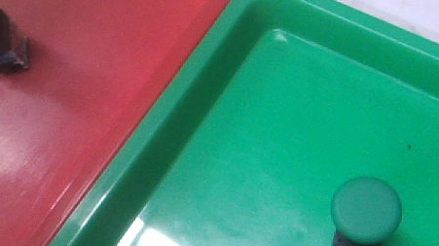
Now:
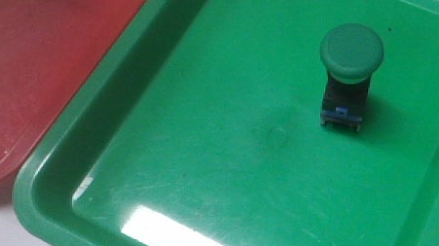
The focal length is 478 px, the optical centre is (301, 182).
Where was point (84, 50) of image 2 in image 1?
[80, 157]
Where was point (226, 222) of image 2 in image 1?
out of view
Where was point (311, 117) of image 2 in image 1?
[320, 245]
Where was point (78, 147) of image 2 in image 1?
out of view
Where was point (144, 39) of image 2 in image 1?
[143, 156]
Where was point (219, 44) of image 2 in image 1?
[224, 155]
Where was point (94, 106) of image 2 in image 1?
[85, 235]
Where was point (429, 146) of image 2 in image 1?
out of view
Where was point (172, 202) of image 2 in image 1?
out of view
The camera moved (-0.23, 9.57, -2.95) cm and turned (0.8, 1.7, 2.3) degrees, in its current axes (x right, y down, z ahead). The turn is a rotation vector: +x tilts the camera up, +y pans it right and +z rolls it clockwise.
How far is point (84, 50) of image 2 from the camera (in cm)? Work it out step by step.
Match in image 1: (80, 157)
Lens distortion: small
Without the rotation = (80, 157) rotated by (-0.8, -1.7, -2.3) degrees = (62, 173)
Parallax in y = 173 − 50 = 123 px
Pixels from centre = 173 − 182 = -9 px
Depth = (focal length × move down − pixels from centre × move ahead) ÷ parallax = (478 × 9.57 − (-9) × (-2.95)) ÷ 123 = (4574.46 − 26.55) ÷ 123 = 4547.91 ÷ 123 = 37.0 cm
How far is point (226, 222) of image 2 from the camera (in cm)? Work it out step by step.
Match in image 1: out of view, so can't triangulate
Depth by eye ≈ 32.6 cm
